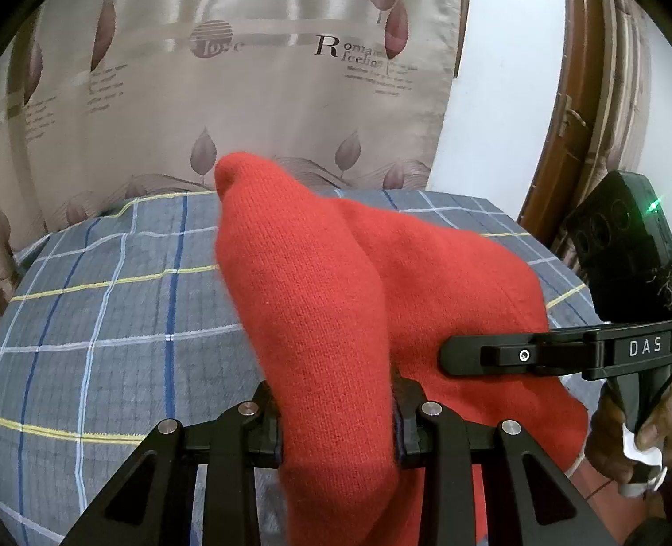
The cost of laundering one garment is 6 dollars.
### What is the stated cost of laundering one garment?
The stated cost is 6 dollars.

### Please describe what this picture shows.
A black gripper holds up a piece of red fabric in front of a bed with a grey plaid cover, while a hand grips a second black device marked "DAS" at the right, with a patterned curtain and a brown door in the background.

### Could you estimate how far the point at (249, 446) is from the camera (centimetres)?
Approx. 6.6 cm

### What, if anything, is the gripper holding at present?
A red piece of fabric.

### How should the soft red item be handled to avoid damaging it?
It should be gripped gently and not pulled hard, so that the fabric does not stretch or snag.

